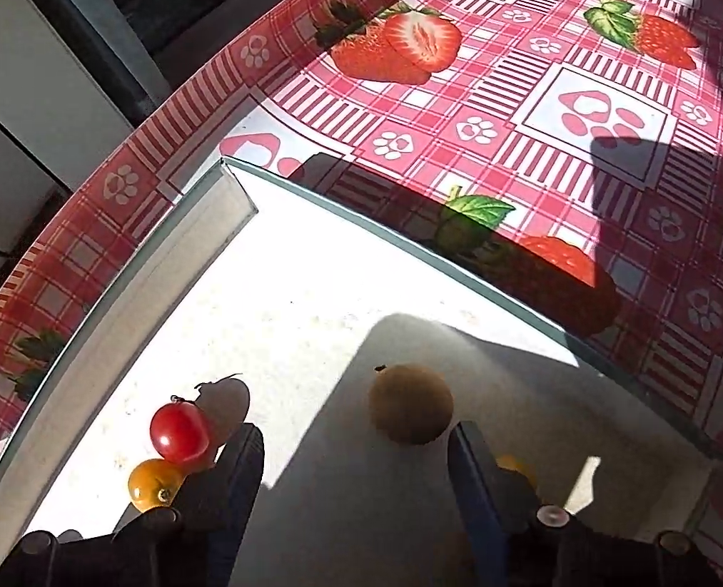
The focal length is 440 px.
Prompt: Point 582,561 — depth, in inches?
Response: 2.3 inches

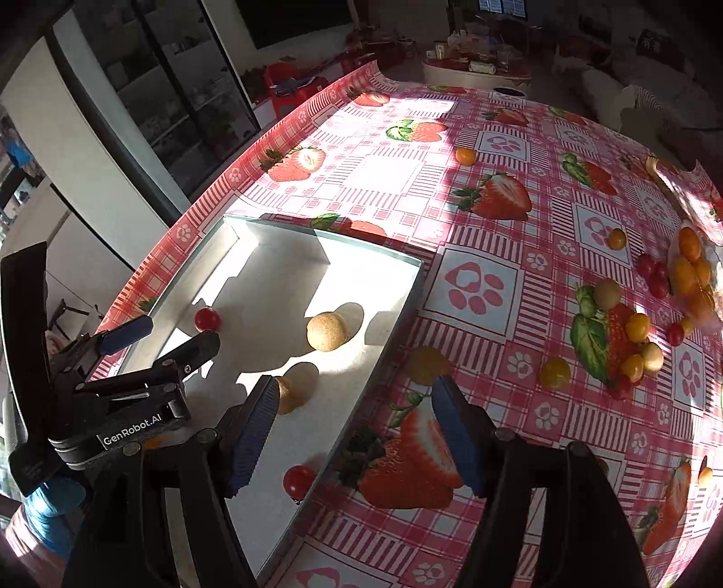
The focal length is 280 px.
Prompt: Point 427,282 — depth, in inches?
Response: 8.1 inches

